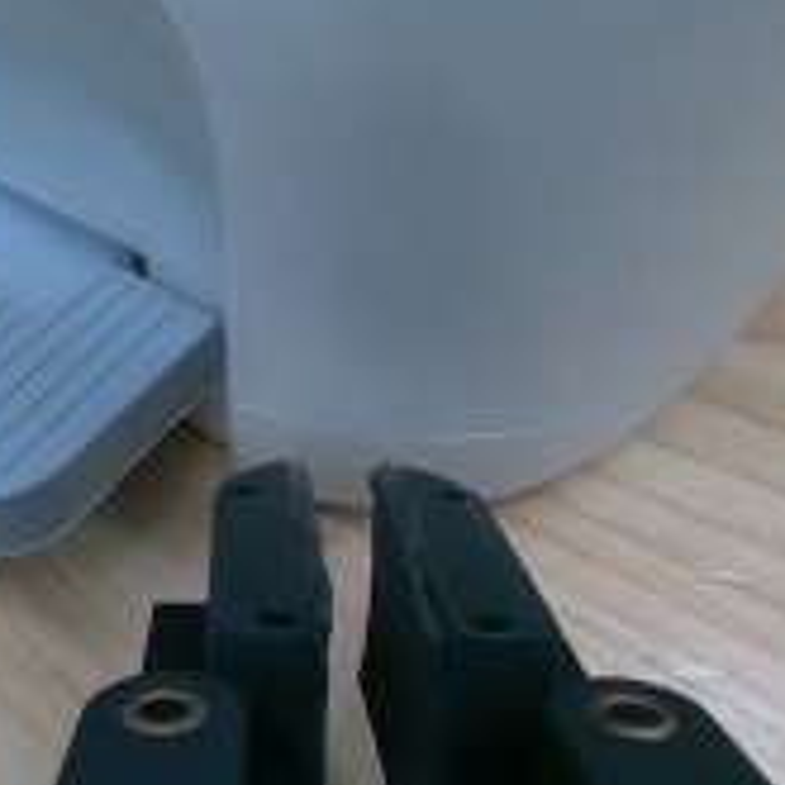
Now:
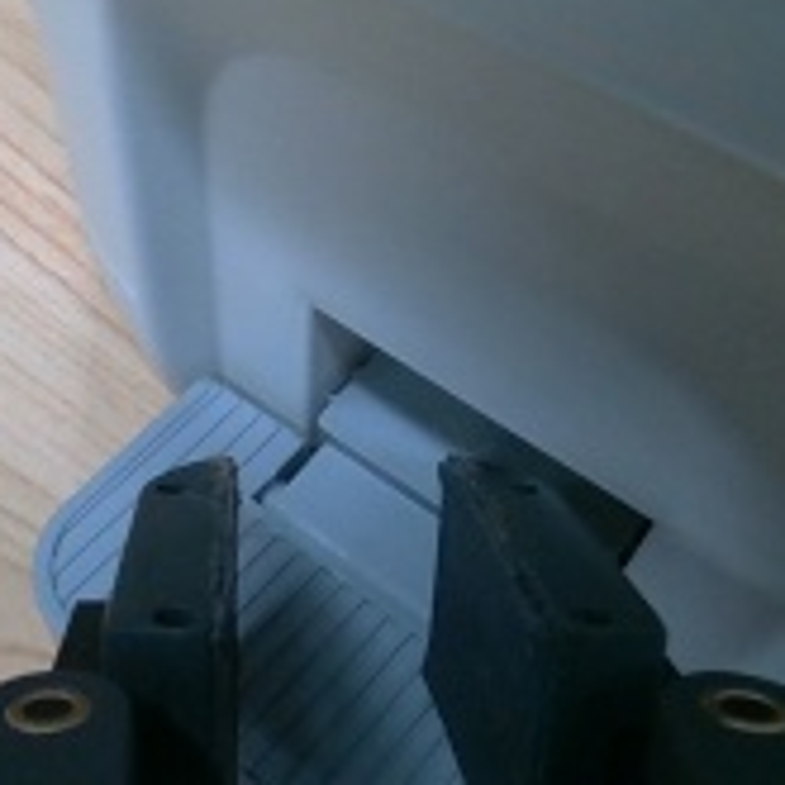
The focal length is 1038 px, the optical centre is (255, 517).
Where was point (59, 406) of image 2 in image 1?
out of view
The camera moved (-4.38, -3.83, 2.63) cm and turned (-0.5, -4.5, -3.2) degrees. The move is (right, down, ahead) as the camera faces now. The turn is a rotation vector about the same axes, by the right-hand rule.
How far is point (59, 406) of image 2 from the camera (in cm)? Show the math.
Match in image 1: out of view, so can't triangulate
Estimated depth ≈ 14.3 cm
